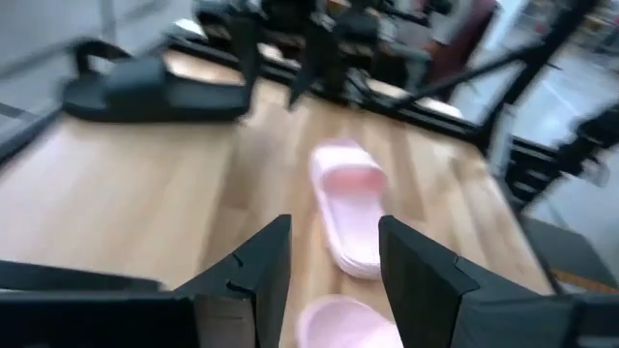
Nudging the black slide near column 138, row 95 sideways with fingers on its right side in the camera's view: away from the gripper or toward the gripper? away from the gripper
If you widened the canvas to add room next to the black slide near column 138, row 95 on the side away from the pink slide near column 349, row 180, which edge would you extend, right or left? left
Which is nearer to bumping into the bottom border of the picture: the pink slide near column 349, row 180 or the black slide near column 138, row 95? the pink slide
